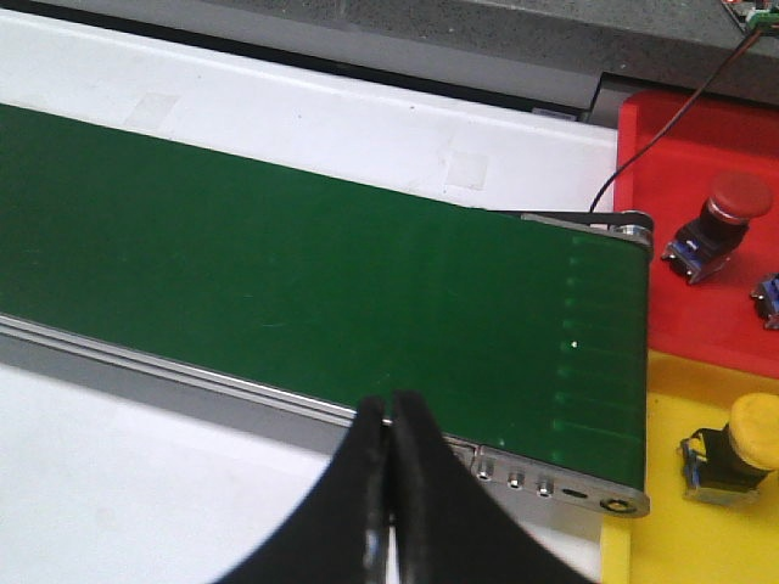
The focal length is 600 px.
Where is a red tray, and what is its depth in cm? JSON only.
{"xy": [707, 321], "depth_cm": 40.0}
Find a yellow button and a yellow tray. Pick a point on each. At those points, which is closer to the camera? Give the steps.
Yellow button: at (756, 410), depth: about 28.3 cm
Yellow tray: at (688, 542), depth: about 32.0 cm
Comparison: 28.3 < 32.0
Closer to the camera: yellow button
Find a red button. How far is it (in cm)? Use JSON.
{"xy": [743, 195], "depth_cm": 36.6}
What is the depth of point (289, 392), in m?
0.291
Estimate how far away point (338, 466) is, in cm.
8.7
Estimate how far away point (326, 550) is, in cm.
6.7
